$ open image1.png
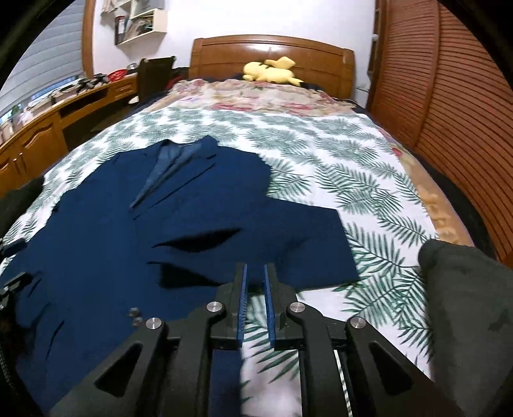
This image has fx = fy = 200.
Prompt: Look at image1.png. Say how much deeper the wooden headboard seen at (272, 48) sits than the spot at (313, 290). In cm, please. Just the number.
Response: 97.0

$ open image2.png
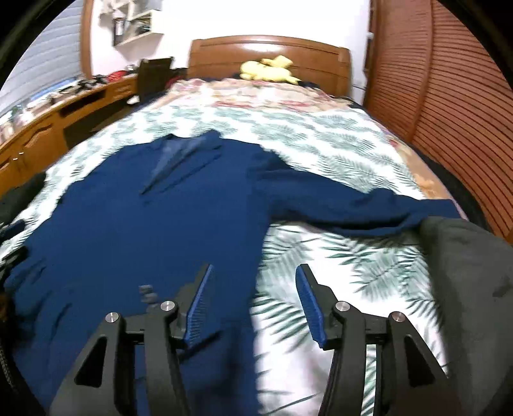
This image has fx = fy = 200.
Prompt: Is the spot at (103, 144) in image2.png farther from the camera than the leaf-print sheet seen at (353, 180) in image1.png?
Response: Yep

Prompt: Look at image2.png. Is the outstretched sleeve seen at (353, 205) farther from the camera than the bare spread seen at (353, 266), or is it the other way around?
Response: outstretched sleeve

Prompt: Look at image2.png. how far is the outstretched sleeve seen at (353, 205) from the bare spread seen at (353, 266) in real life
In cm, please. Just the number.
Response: 11.2

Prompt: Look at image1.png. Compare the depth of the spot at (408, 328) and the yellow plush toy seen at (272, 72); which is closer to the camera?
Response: spot at (408, 328)

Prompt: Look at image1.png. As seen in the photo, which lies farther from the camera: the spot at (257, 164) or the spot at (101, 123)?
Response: spot at (101, 123)

